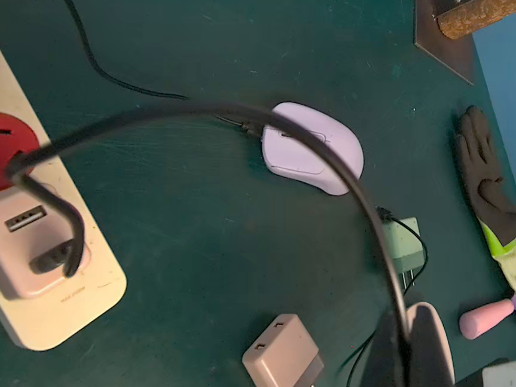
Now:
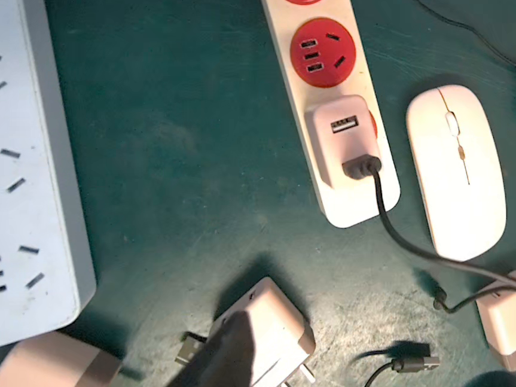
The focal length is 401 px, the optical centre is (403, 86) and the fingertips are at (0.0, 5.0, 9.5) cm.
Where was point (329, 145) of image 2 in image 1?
[7, 249]
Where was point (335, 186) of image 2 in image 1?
[26, 294]
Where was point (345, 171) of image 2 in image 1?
[34, 269]
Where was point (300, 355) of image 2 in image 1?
out of view
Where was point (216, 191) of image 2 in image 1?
out of view
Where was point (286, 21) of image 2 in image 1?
out of view
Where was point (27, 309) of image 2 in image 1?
out of view
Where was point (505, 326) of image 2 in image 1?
[274, 373]
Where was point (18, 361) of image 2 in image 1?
out of view
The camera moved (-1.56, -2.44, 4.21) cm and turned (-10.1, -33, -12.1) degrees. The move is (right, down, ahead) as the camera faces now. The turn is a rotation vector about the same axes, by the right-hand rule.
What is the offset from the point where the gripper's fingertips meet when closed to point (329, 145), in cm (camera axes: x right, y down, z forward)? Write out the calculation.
Same point in image 1: (7, 249)
Lens distortion: small, but non-square pixels can throw off triangulation
Estimated depth ≈ 18.0 cm
Right of the camera = (x − centre x) × depth / focal length = (329 − 403) × 18.0 / 401 = -3.3 cm
Down from the camera = (y − centre y) × depth / focal length = (145 − 86) × 18.0 / 401 = 2.6 cm
From the fingertips = (right, down, depth) − fingertips = (-3.3, 2.6, 18.0) − (0.0, 5.0, 9.5) = (-3.3, -2.4, 8.5) cm
Between the fingers? no
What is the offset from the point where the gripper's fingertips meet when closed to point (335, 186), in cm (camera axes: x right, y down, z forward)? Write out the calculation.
Same point in image 1: (26, 294)
Lens distortion: small, but non-square pixels can throw off triangulation
Estimated depth ≈ 18.1 cm
Right of the camera ≈ -3.1 cm
Down from the camera ≈ 4.2 cm
From the fingertips = (right, down, depth) − fingertips = (-3.1, 4.2, 18.1) − (0.0, 5.0, 9.5) = (-3.1, -0.8, 8.6) cm
Between the fingers? no
